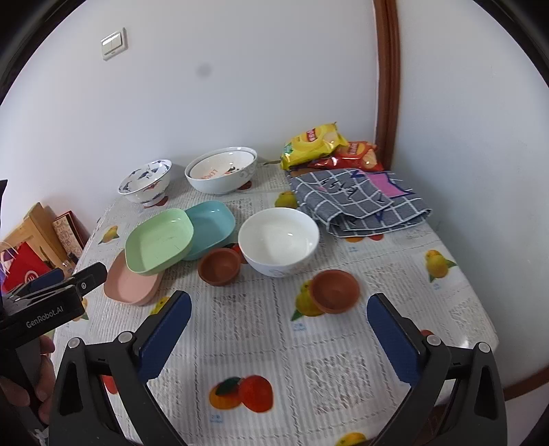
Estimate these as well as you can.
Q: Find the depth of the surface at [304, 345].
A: I'd estimate 9.9 in.
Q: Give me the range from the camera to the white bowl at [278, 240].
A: The depth is 14.8 in.
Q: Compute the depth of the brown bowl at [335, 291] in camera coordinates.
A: 11.6 in, roughly.
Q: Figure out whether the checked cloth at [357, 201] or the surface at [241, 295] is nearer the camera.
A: The surface at [241, 295] is closer to the camera.
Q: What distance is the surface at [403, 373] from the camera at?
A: 2.5 in, roughly.
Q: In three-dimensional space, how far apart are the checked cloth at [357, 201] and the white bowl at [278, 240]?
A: approx 7.3 in
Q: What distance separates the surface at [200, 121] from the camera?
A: The camera is 21.0 in from the surface at [200, 121].
